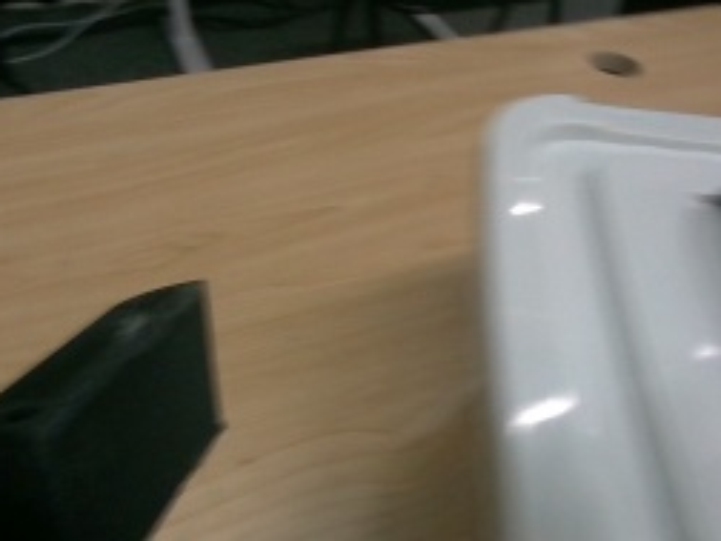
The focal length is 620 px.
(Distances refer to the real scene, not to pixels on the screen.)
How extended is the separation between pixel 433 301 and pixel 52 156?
27.1 centimetres

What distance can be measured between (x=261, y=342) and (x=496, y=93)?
11.96 inches

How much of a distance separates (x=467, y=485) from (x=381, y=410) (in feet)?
0.173

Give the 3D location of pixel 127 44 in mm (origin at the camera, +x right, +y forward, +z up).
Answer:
(-623, 1792, 612)

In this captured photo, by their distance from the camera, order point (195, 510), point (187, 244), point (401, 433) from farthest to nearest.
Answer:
point (187, 244) > point (401, 433) > point (195, 510)

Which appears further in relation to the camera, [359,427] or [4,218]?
[4,218]

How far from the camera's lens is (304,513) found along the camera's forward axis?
0.256 metres

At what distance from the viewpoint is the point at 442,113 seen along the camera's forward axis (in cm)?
48.0

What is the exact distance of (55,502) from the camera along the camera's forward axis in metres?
0.064

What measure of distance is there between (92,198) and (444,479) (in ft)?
0.899

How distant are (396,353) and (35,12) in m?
1.920

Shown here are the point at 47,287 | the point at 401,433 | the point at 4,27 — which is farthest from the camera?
the point at 4,27

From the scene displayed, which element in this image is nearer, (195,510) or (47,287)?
(195,510)

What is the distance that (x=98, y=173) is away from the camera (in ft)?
1.375

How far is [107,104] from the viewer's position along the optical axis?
476 mm

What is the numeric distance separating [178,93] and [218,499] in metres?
0.333

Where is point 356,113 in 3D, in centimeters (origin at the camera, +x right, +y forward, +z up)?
(-0.2, 47.6, 11.8)

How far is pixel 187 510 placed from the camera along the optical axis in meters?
0.258

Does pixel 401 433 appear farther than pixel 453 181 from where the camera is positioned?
No

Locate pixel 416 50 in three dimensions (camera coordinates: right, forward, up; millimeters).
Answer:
(51, 553, 194)

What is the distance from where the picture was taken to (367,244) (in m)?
0.371

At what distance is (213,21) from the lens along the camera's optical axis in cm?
192.4

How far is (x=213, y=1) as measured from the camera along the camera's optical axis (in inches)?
79.54
